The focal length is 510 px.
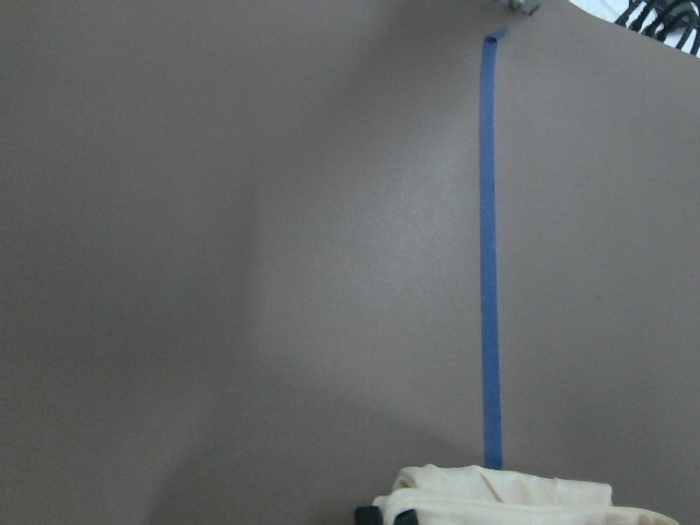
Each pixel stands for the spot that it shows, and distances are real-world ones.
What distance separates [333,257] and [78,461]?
13.7 centimetres

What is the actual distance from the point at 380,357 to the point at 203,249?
97mm

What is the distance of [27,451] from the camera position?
0.621 feet

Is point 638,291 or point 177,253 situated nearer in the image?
point 177,253

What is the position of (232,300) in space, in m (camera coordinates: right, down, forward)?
(-0.053, 0.016, 0.230)

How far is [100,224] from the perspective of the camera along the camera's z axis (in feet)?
0.726

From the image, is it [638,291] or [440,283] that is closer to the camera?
[440,283]

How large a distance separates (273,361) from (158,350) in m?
0.049

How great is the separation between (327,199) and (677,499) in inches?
9.77

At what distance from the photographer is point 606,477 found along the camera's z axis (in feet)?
0.869

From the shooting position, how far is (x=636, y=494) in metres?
0.267

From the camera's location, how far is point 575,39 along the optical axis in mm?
357

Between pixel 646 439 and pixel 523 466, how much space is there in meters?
0.083

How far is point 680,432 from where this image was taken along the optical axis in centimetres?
28.7

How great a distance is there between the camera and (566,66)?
0.346 m

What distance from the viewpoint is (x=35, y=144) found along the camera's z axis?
0.222 m

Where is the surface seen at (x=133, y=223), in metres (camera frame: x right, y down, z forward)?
(-0.096, -0.019, 0.226)

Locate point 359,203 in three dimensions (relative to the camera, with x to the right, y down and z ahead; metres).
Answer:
(0.005, -0.032, 0.265)

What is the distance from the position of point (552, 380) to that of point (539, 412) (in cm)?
2.0

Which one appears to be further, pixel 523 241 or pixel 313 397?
pixel 523 241

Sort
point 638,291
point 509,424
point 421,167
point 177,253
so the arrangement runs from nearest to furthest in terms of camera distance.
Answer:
point 177,253
point 509,424
point 421,167
point 638,291

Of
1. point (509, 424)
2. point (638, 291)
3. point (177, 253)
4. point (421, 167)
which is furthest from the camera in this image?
point (638, 291)

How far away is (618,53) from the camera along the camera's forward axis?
36.9 centimetres
